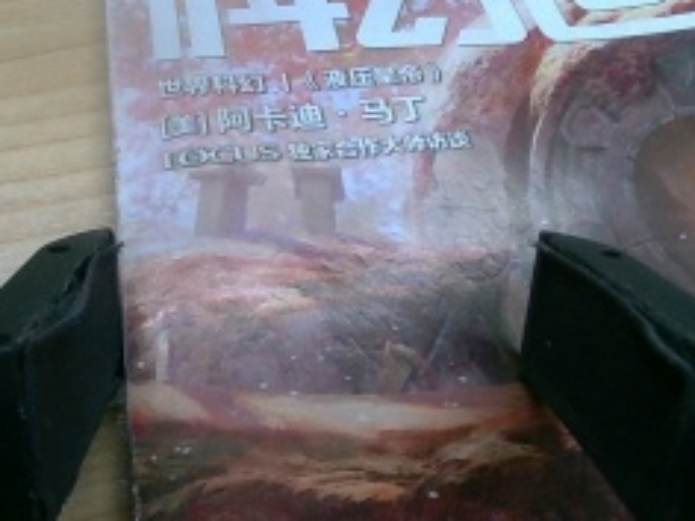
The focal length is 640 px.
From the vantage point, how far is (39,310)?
6.7cm

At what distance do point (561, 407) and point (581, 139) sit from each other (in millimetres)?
59

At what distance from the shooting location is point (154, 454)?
83mm

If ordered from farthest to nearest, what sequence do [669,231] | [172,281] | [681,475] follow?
[669,231], [172,281], [681,475]

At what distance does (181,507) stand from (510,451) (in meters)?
0.045

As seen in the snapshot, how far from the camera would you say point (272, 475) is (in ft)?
0.278

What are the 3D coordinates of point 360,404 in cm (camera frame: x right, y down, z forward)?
(0.2, 2.0, 9.1)

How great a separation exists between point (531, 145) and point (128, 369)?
0.082m

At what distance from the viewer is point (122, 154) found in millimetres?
106

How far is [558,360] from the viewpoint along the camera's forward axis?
0.290 ft

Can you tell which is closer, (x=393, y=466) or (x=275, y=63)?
(x=393, y=466)

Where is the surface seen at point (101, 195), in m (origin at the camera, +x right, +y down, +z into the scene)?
(-0.042, -0.011, 0.105)

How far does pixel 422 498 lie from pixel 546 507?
0.016 metres

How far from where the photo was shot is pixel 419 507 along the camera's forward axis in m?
0.087

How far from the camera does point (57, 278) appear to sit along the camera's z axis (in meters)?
0.074

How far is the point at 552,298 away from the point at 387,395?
0.085 ft

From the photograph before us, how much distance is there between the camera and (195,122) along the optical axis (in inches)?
4.36

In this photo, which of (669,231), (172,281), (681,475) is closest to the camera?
(681,475)

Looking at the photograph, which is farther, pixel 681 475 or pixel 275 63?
pixel 275 63

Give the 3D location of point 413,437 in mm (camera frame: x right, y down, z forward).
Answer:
(9, 24, 91)

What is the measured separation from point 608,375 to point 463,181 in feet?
0.148

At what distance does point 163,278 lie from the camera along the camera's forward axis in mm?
94
